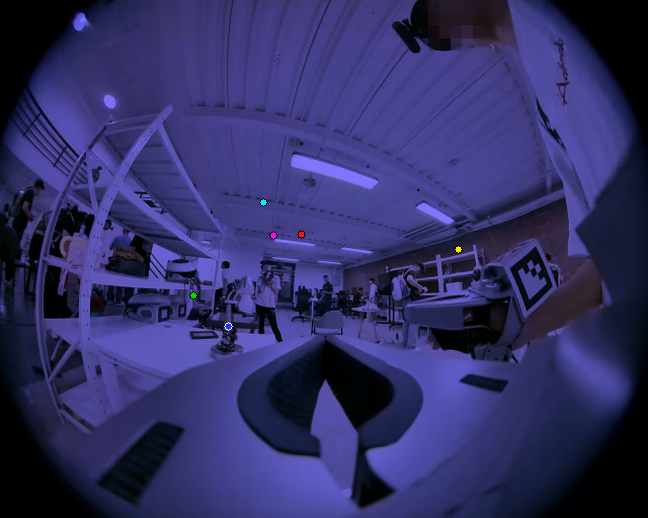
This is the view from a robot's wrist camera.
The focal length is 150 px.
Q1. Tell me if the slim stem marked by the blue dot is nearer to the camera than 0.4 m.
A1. no

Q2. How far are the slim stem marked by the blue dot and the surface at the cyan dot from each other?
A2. 2.95 m

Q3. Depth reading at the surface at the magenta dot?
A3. 4.84 m

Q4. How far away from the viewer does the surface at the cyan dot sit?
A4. 3.02 m

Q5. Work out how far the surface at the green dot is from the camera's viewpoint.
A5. 1.27 m

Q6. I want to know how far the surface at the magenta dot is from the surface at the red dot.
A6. 0.96 m

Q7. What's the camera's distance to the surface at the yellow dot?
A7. 3.31 m

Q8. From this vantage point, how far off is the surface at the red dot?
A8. 4.86 m

